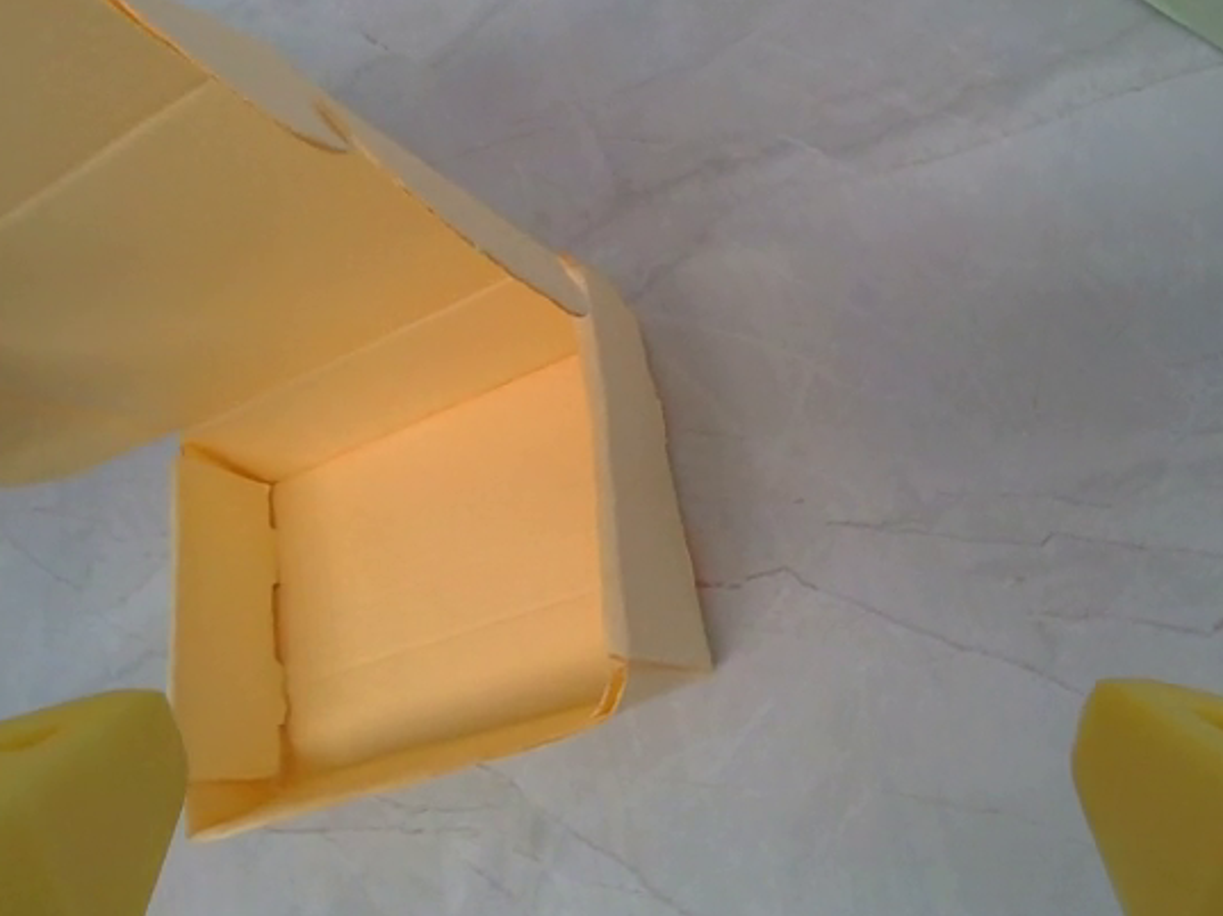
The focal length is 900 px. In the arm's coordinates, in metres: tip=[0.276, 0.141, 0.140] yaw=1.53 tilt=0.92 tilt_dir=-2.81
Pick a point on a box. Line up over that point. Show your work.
Box: pixel (440, 577)
Where the gripper would land: (872, 739)
Offset right in the picture ≈ -0.121 m
Offset up in the picture ≈ 0.046 m
Picture right, in the arm's axes = (cos(yaw), sin(yaw)) = (cos(1.53), sin(1.53)) = (0.041, 0.999)
Picture up, in the arm's axes = (-sin(yaw), cos(yaw)) = (-0.999, 0.041)
Move = offset right × picture right + offset up × picture up = -0.121 × (0.041, 0.999) + 0.046 × (-0.999, 0.041) = (-0.051, -0.119) m
Goal = tip + move = (0.276, 0.141) + (-0.051, -0.119) = (0.225, 0.022) m
Length of the move = √((-0.051)² + (-0.119)²) = 0.129 m
Lined up before moving (within 0.02 m)? 0.129 ≥ 0.02, so no
